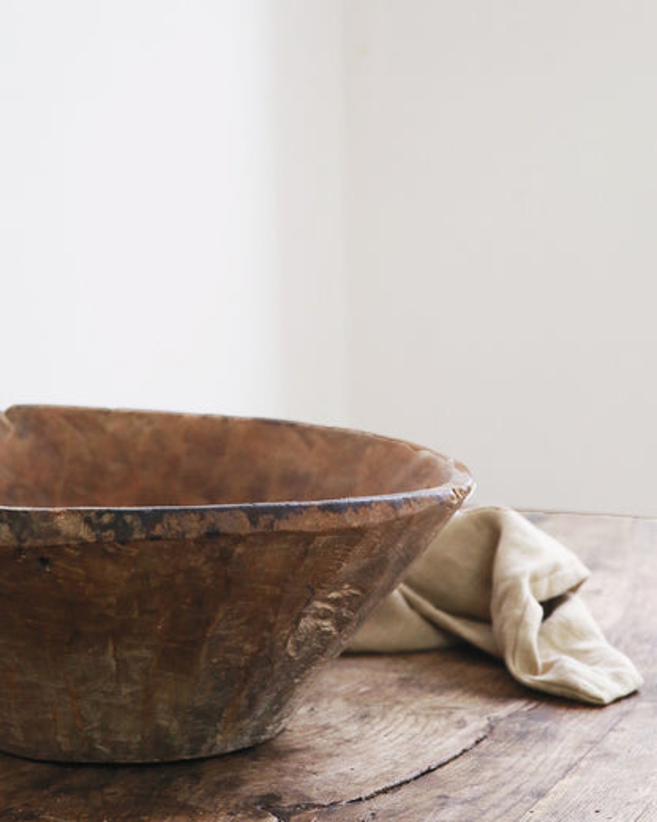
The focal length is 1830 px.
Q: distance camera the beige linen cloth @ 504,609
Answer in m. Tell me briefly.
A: The beige linen cloth @ 504,609 sits 1.48 metres from the camera.
